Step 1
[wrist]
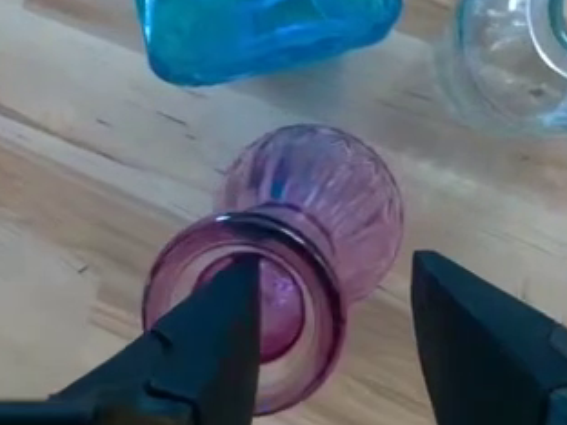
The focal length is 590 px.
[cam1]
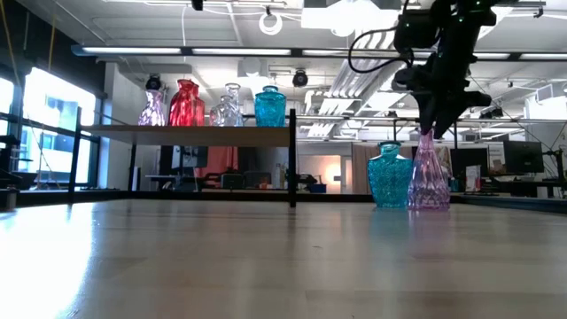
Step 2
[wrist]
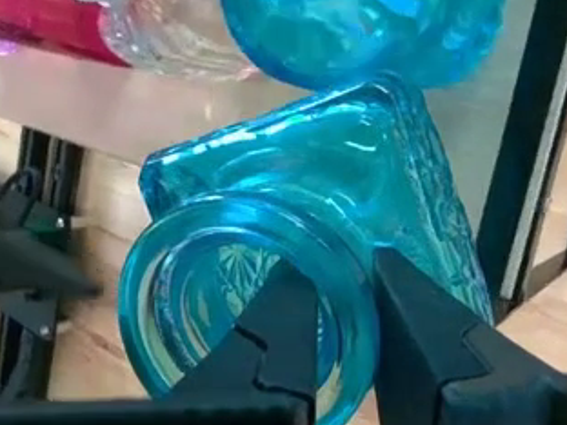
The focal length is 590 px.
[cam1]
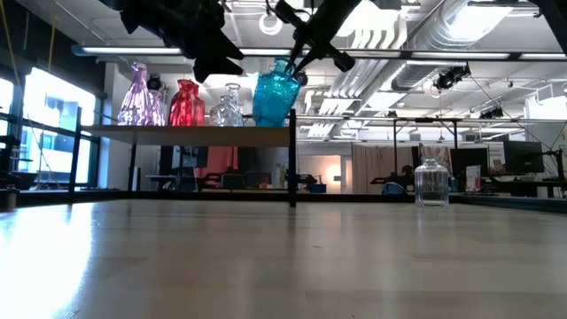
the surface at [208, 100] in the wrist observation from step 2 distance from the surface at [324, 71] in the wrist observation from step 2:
0.13 meters.
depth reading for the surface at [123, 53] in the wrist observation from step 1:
0.24 meters.
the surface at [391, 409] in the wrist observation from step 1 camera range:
0.25 meters.
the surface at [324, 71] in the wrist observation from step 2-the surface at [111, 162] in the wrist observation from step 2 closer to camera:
The surface at [324, 71] in the wrist observation from step 2.
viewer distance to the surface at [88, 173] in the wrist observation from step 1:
0.25 meters.
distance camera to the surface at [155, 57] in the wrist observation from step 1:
0.15 meters.
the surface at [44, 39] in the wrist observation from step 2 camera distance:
0.27 meters.
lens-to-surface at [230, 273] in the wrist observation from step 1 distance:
0.09 meters.
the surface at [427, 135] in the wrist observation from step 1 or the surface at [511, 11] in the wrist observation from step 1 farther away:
The surface at [427, 135] in the wrist observation from step 1.
